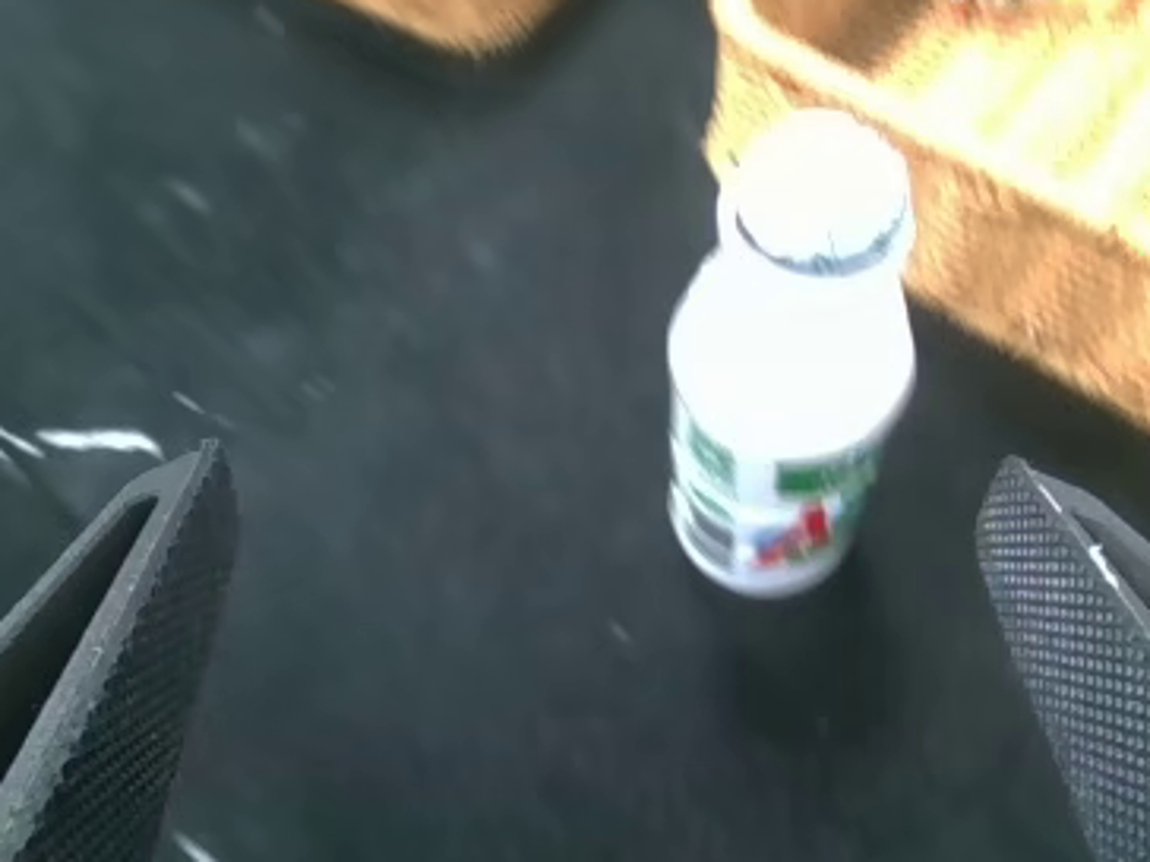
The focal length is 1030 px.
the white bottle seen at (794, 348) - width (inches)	2
